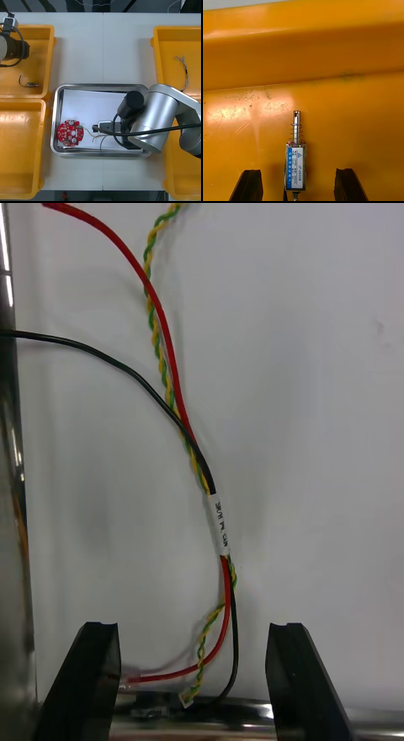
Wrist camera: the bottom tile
camera-to-white tag at 219,527 distance (inches):
4.9
depth to the surface at 365,294 (inches):
4.0
the surface at 97,590 depth estimate (inches):
5.2
estimated depth of the surface at 292,226 (inches):
3.8
the surface at 230,560 depth value (inches):
5.1
the surface at 97,590 / the white tag at 219,527 distance (inches):
2.2
